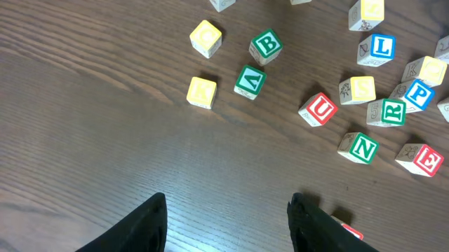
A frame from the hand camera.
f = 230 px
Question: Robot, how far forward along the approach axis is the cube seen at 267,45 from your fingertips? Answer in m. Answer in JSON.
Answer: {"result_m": 0.226}

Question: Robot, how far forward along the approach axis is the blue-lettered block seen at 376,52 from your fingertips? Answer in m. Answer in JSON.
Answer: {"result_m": 0.224}

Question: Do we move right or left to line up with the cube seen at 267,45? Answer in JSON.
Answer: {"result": "right"}

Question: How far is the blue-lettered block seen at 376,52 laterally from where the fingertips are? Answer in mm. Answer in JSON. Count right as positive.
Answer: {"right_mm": 188}

